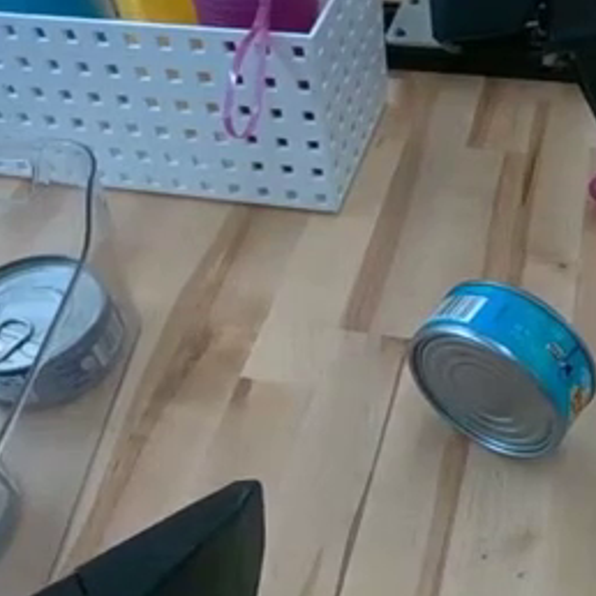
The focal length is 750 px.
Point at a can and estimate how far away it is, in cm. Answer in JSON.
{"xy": [504, 370], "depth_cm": 32.0}
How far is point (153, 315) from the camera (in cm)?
44.5
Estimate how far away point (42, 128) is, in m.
0.49
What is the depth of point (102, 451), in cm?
38.6
